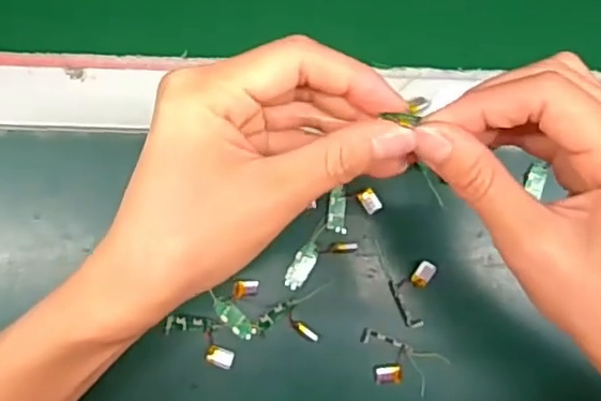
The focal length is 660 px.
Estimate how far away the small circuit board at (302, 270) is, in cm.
39.6
